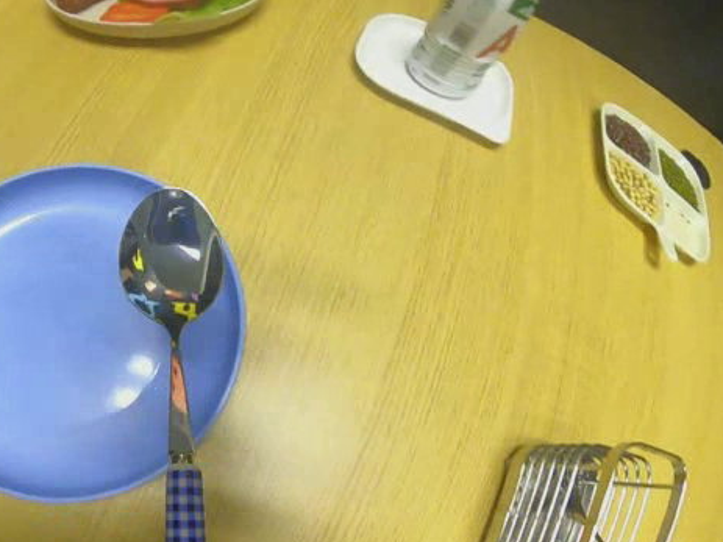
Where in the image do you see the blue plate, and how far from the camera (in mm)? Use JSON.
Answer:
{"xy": [22, 352], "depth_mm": 238}

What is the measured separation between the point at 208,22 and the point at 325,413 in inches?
14.02

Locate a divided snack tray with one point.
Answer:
[653, 180]

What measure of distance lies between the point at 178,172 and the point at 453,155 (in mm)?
209

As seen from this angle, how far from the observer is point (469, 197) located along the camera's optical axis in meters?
0.383

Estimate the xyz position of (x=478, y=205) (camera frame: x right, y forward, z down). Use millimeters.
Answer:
(91, 383, -59)

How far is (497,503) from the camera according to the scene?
0.294 metres

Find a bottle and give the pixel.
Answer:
[477, 17]

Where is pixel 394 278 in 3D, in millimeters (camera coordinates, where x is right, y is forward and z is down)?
(22, 335, 5)

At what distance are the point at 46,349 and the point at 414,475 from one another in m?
0.236

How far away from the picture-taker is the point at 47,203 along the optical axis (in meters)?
0.268

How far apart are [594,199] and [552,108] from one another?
0.384 ft

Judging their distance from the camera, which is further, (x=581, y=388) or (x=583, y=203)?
(x=583, y=203)

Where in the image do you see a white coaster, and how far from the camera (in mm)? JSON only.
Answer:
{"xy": [486, 106], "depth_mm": 428}

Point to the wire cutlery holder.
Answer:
(580,524)

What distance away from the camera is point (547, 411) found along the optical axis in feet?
1.087

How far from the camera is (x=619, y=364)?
368mm

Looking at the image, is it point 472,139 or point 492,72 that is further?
point 492,72

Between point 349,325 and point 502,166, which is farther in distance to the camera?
point 502,166

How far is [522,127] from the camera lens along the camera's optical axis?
1.449ft

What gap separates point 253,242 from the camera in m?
0.318

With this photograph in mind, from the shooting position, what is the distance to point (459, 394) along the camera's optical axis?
31.6cm

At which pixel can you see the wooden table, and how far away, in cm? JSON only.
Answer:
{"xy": [400, 305], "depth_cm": 32.9}
